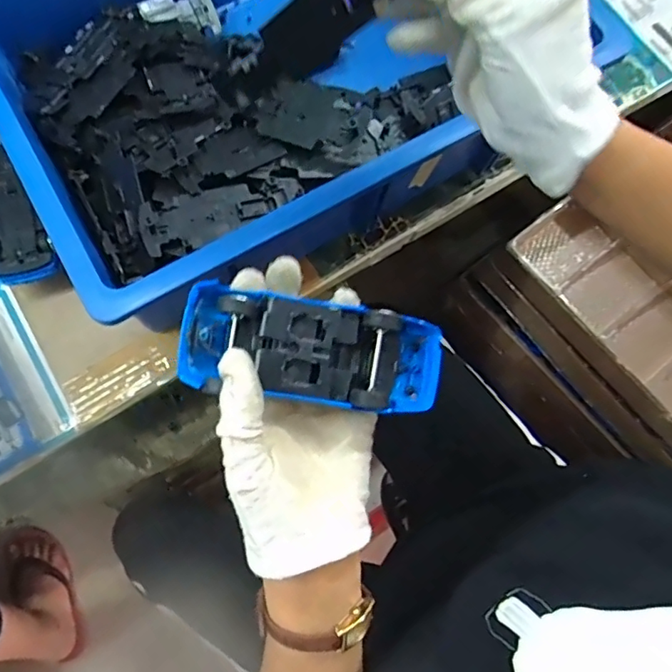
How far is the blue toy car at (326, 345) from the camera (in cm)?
27.7
